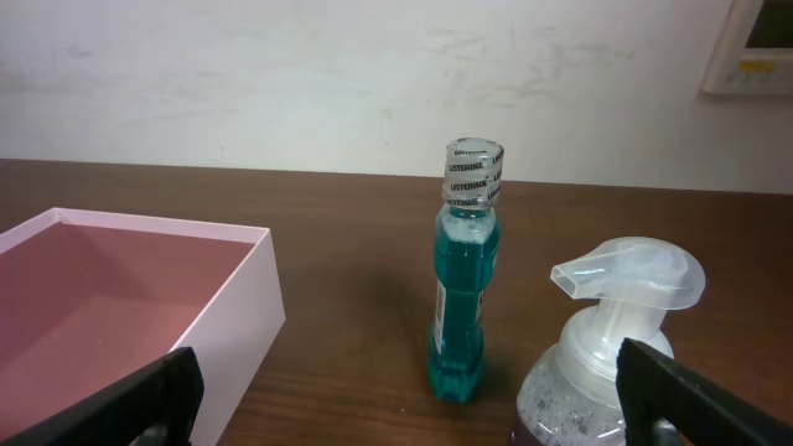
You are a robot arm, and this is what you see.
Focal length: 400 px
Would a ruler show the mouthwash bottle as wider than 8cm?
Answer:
No.
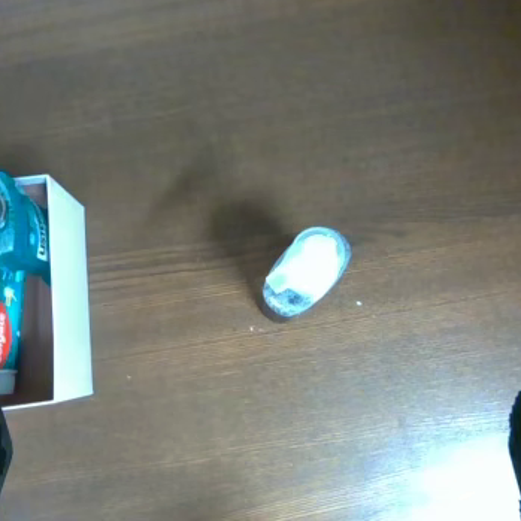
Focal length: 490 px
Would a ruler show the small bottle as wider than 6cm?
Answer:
No.
